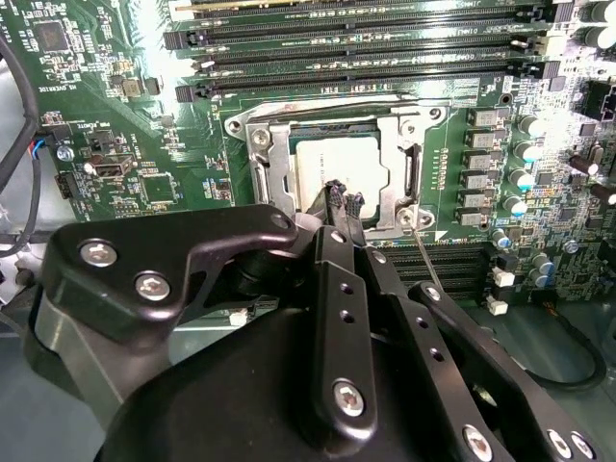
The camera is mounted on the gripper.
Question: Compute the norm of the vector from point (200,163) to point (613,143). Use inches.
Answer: 7.9 in.

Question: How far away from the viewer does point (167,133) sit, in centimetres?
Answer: 18.4 cm.

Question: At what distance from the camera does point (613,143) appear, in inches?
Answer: 7.1 in.

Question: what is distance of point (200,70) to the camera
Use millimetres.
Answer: 163 mm.

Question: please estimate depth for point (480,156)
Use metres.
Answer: 0.179 m.

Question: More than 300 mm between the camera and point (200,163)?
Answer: No.

